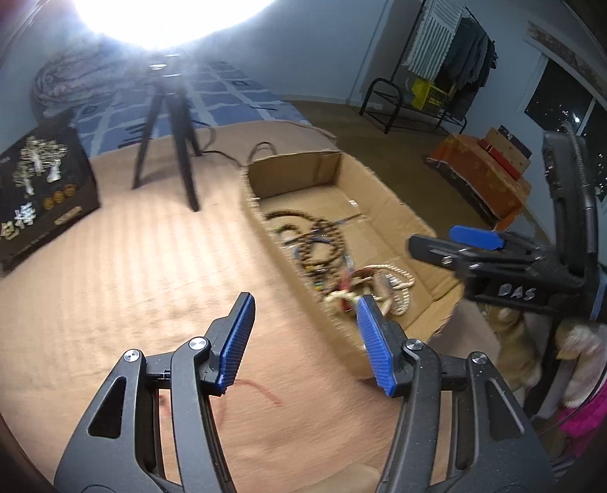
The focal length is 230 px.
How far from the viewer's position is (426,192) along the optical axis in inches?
46.16

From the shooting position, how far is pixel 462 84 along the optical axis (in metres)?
1.357

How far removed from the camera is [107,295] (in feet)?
0.588

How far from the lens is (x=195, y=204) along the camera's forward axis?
0.940 ft

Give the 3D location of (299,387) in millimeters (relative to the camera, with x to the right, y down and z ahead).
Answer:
(-4, 133, 182)

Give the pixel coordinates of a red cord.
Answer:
[266,391]

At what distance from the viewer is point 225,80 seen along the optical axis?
2.421ft

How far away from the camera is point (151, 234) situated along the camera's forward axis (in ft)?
0.794

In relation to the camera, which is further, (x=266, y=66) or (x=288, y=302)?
(x=266, y=66)

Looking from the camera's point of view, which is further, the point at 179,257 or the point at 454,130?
the point at 454,130

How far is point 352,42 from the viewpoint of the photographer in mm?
1338

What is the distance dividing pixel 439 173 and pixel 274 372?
1.659m

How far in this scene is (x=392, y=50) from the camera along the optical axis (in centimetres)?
149.3

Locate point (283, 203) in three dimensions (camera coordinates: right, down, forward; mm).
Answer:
(-27, -49, 314)

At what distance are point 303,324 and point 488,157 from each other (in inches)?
69.21

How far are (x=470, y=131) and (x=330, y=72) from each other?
1949 millimetres

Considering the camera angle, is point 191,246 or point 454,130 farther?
point 454,130

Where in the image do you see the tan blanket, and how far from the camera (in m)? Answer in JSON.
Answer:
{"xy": [114, 266], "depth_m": 0.202}

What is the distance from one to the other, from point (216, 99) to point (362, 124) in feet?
4.309
